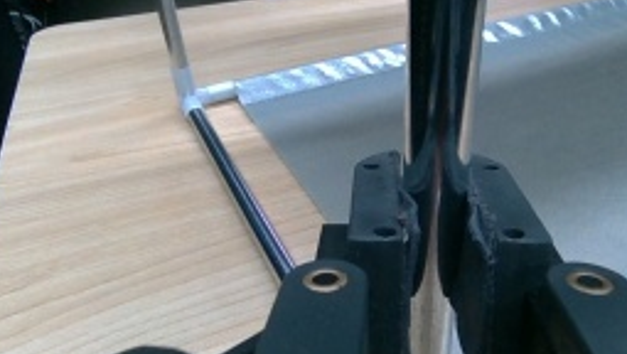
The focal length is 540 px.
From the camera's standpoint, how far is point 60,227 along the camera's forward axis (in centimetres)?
25.6

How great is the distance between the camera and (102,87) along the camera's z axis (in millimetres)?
376

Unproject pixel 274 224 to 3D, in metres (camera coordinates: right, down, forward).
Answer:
(-0.017, 0.022, 0.245)

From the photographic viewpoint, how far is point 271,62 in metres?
0.395

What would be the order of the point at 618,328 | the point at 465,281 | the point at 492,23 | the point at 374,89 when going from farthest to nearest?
1. the point at 492,23
2. the point at 374,89
3. the point at 465,281
4. the point at 618,328

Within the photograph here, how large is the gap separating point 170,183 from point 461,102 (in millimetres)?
218

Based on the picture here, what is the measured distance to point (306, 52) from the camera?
15.98 inches

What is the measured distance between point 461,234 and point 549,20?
0.408m

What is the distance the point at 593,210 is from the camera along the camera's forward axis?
9.24 inches

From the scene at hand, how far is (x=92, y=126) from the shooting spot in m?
0.332

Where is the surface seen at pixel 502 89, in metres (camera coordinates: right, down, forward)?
(0.124, -0.057, 0.337)

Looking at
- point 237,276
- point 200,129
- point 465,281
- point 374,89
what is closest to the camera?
point 465,281

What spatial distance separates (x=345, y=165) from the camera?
0.280 metres

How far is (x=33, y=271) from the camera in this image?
0.234 meters

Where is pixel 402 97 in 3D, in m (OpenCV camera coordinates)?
(0.057, -0.051, 0.337)

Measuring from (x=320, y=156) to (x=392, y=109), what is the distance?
0.066m

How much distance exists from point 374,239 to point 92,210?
0.219 m

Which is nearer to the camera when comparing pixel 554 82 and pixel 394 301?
pixel 394 301

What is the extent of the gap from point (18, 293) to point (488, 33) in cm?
36.0

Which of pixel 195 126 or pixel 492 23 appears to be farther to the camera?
pixel 492 23

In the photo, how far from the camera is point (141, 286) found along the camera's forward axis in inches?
8.72

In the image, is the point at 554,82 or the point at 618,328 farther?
the point at 554,82

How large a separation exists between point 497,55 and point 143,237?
278 millimetres
